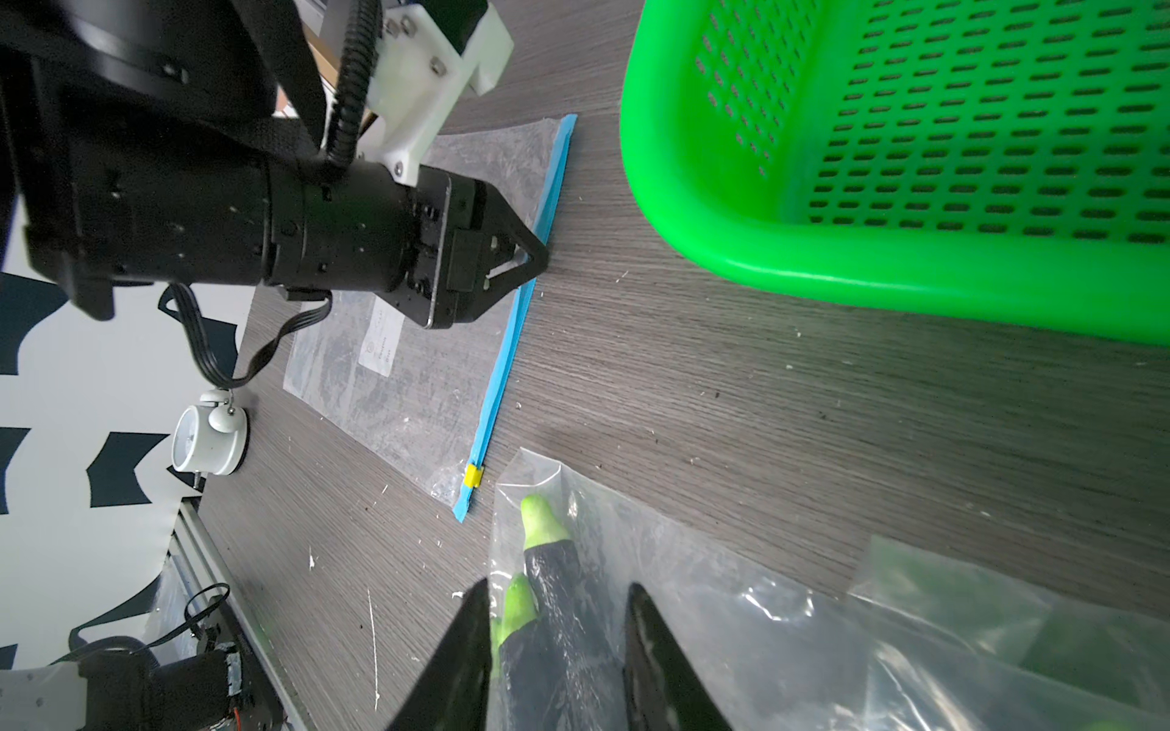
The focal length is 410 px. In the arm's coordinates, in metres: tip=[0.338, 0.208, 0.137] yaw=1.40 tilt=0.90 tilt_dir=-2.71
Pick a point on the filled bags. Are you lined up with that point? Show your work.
Filled bags: at (697, 602)
Going straight down, the gripper lands at: (565, 602)
Offset right in the image ≈ -0.009 m (measured parallel to the ground, though from here the point appears right of the landing spot)
Offset up in the image ≈ -0.025 m
Image right, in the arm's axes = (cos(yaw), sin(yaw)) = (cos(1.40), sin(1.40)) = (0.170, 0.985)
Image up, in the arm's axes = (-sin(yaw), cos(yaw)) = (-0.985, 0.170)
Move = offset right × image right + offset up × image up = -0.009 × (0.170, 0.985) + (-0.025) × (-0.985, 0.170) = (0.023, -0.013) m
Target = tip + move = (0.338, 0.208) + (0.023, -0.013) = (0.361, 0.195) m
Distance to move = √(0.023² + (-0.013)²) = 0.026 m
Lined up (within 0.02 m)? 0.026 ≥ 0.02, so no
